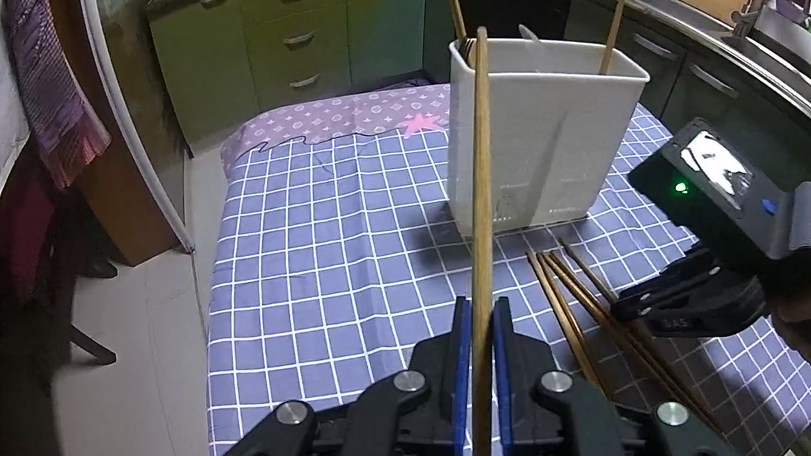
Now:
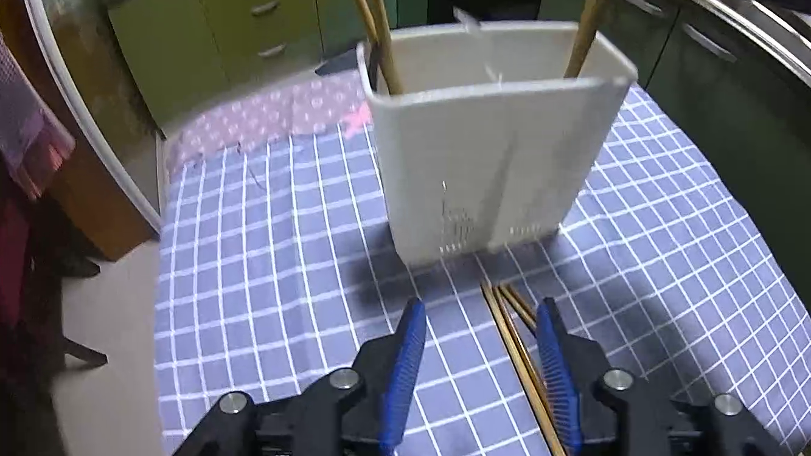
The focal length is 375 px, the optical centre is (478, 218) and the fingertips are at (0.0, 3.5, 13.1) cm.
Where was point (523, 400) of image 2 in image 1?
[565, 346]
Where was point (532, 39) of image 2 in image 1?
[571, 53]
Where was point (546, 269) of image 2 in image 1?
[579, 244]
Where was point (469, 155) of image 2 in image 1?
[529, 132]
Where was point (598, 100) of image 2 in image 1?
[621, 97]
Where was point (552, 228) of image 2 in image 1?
[582, 214]
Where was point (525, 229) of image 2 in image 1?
[561, 212]
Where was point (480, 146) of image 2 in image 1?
[537, 125]
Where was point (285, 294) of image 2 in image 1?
[352, 255]
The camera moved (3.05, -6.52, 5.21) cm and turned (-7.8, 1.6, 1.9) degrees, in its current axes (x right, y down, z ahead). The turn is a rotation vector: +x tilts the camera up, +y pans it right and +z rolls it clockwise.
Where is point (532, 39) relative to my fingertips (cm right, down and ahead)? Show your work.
Same point in image 1: (571, 53)
Lens distortion: too large to triangulate
Depth ≈ 20.8 cm
Right of the camera ≈ 3.2 cm
Down from the camera ≈ -10.9 cm
From the fingertips = (right, down, depth) − fingertips = (3.2, -10.9, 20.8) − (0.0, 3.5, 13.1) = (3.2, -14.4, 7.7) cm
Between the fingers? no
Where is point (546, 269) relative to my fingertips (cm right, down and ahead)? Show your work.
Same point in image 1: (579, 244)
Lens distortion: small
Corrected for the turn = (579, 244) rotated by (7.8, -1.6, -1.9) degrees = (568, 190)
Disparity in y = 190 − 269 = -79 px
Pixels from centre = 190 − 218 = -28 px
Depth = (focal length × move down − pixels from centre × move ahead) ÷ disparity = (375 × (-6.52) − (-28) × 5.21) ÷ (-79) = (-2445 − (-145.88)) ÷ (-79) = -2299.12 ÷ (-79) = 29.1 cm
Right of the camera ≈ 5.3 cm
Down from the camera ≈ 4.1 cm
From the fingertips = (right, down, depth) − fingertips = (5.3, 4.1, 29.1) − (0.0, 3.5, 13.1) = (5.3, 0.6, 16.0) cm
Between the fingers? no
